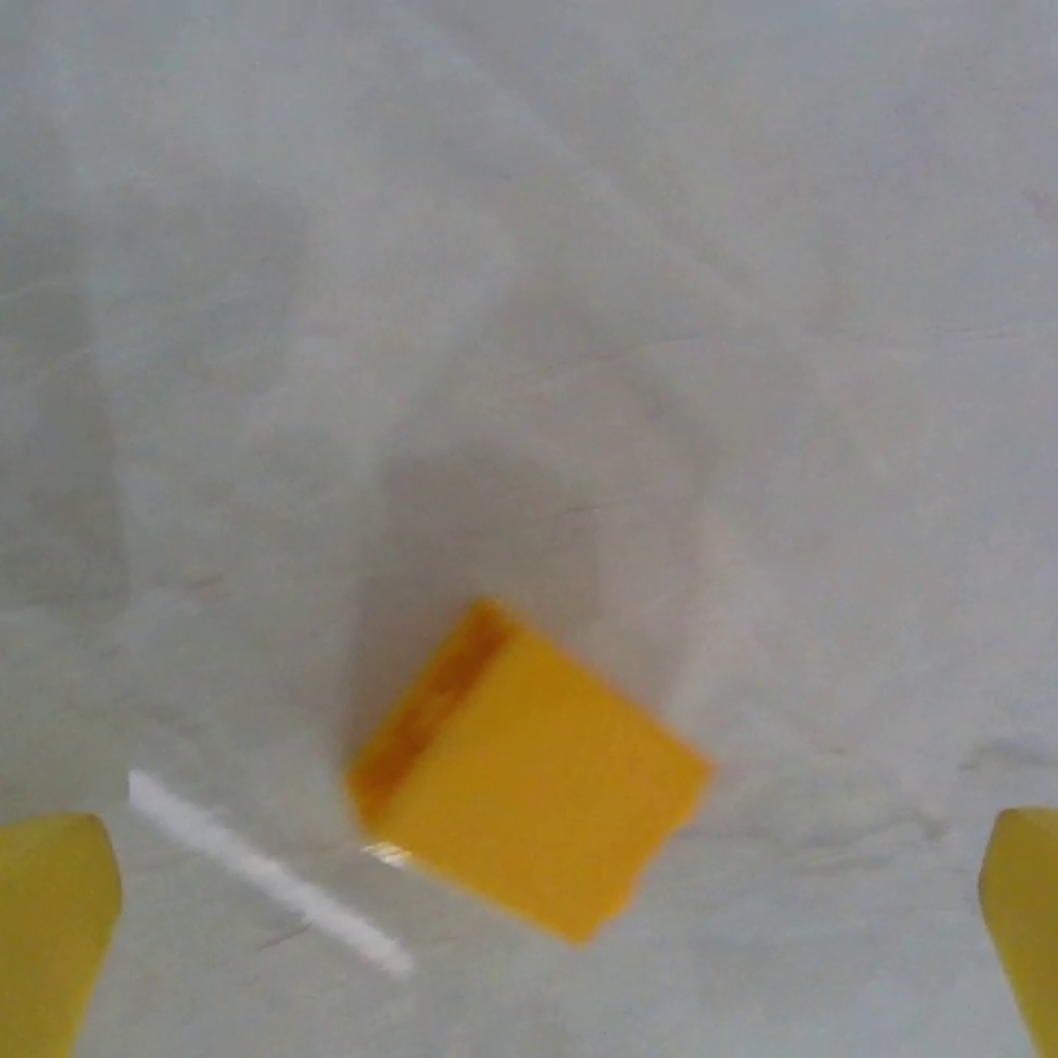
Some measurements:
Operator: What would you say the width of the loose yellow lego is? Use a full sentence.
Robot: The width of the loose yellow lego is 0.040 meters.
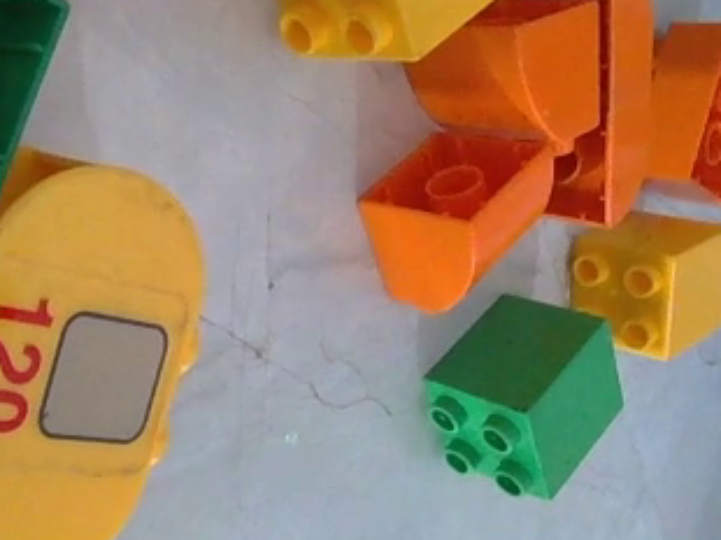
Operator: What would you say the width of the small green lego is? Use a full sentence.
Robot: The width of the small green lego is 0.044 meters.
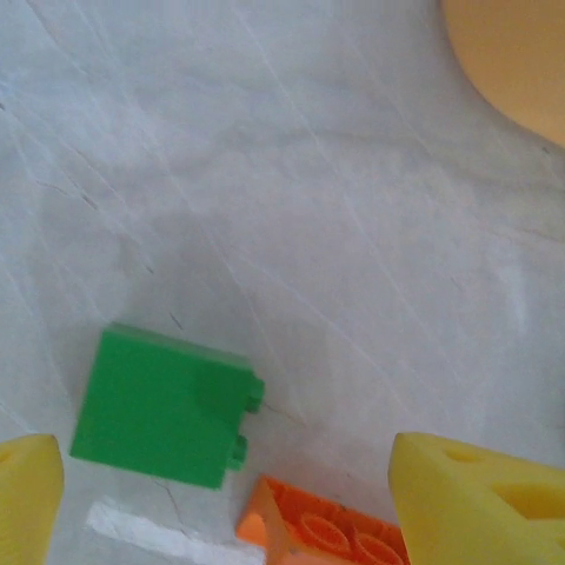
Operator: What would you say the width of the green lego @ 164,406 is? Use a full sentence.
Robot: The width of the green lego @ 164,406 is 0.038 meters.
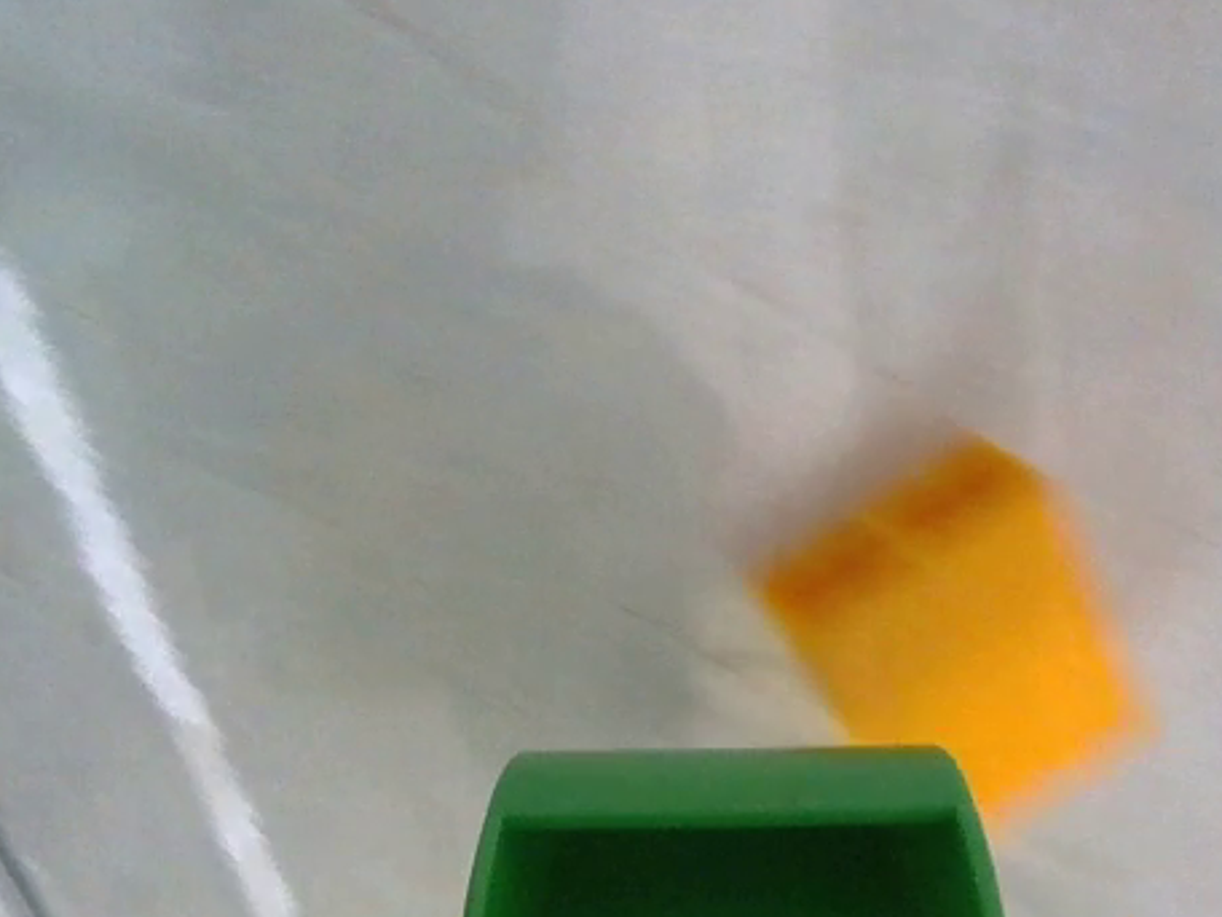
Operator: What would you say the width of the blurred yellow brick is? Use a full sentence.
Robot: The width of the blurred yellow brick is 0.031 meters.
